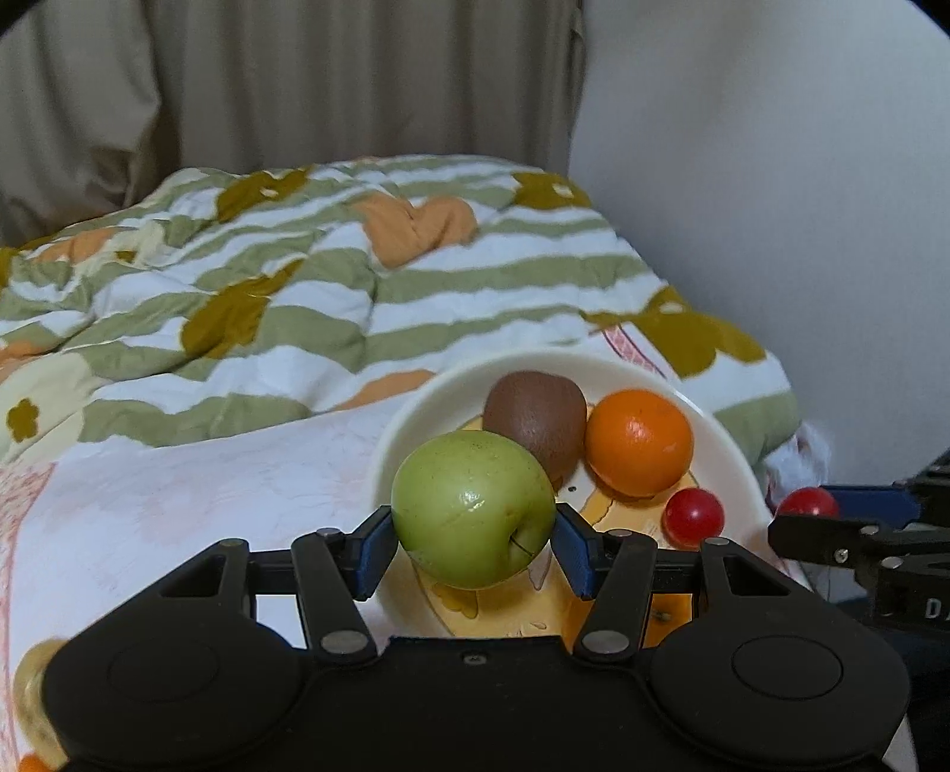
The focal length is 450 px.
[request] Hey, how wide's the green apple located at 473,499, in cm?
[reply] 5.0 cm
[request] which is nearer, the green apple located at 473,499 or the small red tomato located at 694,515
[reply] The green apple
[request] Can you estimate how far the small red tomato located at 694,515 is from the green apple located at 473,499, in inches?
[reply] 5.1 in
